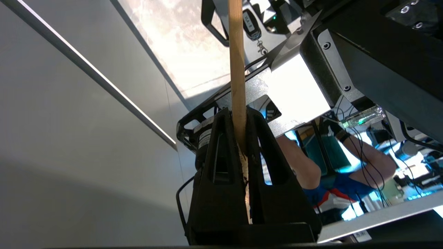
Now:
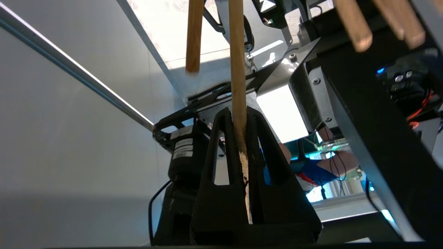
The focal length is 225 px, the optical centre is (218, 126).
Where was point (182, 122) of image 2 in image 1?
[204, 114]
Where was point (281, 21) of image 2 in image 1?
[284, 29]
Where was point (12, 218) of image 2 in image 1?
[52, 195]
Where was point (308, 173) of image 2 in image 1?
[341, 188]
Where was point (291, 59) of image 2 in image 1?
[298, 32]
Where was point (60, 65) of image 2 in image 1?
[90, 76]
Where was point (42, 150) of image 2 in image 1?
[76, 142]
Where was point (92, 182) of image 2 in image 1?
[122, 182]
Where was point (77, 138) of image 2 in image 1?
[107, 139]
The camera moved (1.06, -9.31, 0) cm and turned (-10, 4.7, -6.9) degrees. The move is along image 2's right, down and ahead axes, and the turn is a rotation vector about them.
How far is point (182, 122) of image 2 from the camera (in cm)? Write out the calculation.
In image 1: (204, 114)
Lens distortion: small
Without the rotation = (204, 114) rotated by (10, -4.7, 6.9) degrees = (189, 71)
Disparity in y = 71 - 122 = -51 px
Pixels from centre = 71 - 126 = -55 px
Depth = (focal length * move down - pixels from centre * move ahead) / disparity = (225 * (-9.31) - (-55) * 0) / (-51) = (-2094.75 - 0) / (-51) = -2094.75 / (-51) = 41.1 cm
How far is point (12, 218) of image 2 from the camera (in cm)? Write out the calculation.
In image 1: (52, 195)
Lens distortion: small
Without the rotation = (52, 195) rotated by (10, -4.7, 6.9) degrees = (22, 135)
Disparity in y = 135 - 218 = -83 px
Pixels from centre = 135 - 126 = 9 px
Depth = (focal length * move down - pixels from centre * move ahead) / disparity = (225 * (-9.31) - 9 * 0) / (-83) = (-2094.75 - 0) / (-83) = -2094.75 / (-83) = 25.2 cm
